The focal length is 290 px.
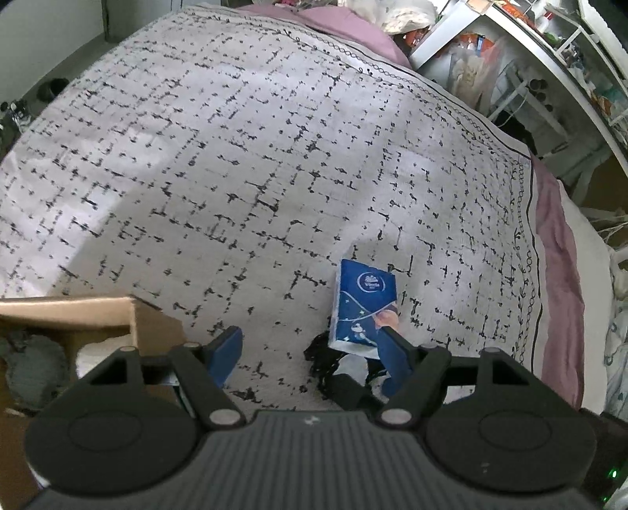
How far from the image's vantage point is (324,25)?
439 millimetres

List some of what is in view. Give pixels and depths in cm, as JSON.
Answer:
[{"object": "brown cardboard box", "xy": [98, 314], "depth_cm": 12.8}, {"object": "tissue pack", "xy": [363, 306], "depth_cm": 20.9}, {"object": "pink sheet", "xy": [557, 298], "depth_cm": 33.7}, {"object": "bed", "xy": [243, 164], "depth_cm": 27.0}]

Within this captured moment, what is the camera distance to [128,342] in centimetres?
16.2

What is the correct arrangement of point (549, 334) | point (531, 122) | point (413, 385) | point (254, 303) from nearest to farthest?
point (413, 385)
point (254, 303)
point (549, 334)
point (531, 122)

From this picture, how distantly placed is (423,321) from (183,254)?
0.721 ft

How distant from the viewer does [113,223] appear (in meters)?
0.217

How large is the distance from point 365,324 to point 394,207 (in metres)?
0.142

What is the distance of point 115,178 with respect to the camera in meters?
0.230

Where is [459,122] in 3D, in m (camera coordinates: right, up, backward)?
(0.248, 0.231, -0.403)

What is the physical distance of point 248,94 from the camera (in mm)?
310

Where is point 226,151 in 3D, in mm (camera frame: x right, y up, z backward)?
(-85, 111, -272)

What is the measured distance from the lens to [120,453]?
4.0 centimetres

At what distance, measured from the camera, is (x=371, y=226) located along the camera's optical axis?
27.3cm

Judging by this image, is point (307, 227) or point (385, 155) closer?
point (307, 227)

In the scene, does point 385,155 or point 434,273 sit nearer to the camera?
point 434,273

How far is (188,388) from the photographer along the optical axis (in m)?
0.069

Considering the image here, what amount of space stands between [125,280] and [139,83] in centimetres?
26.0

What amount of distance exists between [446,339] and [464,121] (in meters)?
0.376
